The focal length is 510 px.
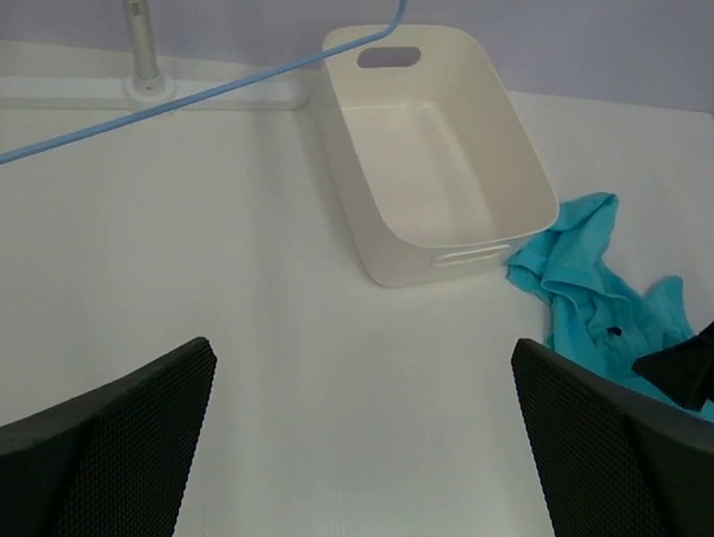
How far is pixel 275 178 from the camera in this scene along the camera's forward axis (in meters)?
0.613

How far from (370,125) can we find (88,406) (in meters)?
0.626

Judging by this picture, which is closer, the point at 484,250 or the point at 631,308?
the point at 484,250

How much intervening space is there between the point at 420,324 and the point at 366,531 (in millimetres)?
216

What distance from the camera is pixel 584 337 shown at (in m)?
0.562

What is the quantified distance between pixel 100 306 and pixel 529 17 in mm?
613

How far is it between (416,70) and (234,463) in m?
0.513

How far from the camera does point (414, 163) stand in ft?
2.183

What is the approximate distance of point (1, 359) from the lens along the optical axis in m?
0.462

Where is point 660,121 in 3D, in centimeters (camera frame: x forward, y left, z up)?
(82.0, -49.3, 23.8)

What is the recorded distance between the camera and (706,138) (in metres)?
0.825

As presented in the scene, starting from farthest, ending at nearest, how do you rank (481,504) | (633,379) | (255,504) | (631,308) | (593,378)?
1. (631,308)
2. (633,379)
3. (481,504)
4. (255,504)
5. (593,378)

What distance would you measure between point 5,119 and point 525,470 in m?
0.676

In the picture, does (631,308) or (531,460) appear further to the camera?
(631,308)

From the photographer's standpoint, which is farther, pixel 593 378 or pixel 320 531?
pixel 320 531

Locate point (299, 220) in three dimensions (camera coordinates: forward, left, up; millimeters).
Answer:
(593, 66, 55)

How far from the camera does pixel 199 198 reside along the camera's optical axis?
58.1 cm

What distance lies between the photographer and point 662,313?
62.3 centimetres

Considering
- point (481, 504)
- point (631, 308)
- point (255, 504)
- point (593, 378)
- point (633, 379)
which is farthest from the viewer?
point (631, 308)

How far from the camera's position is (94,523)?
8.6 centimetres

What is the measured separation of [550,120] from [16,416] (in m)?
0.752

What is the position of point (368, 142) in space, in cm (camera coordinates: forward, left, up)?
(66.6, -1.6, 16.2)

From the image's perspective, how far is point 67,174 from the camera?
56.2cm
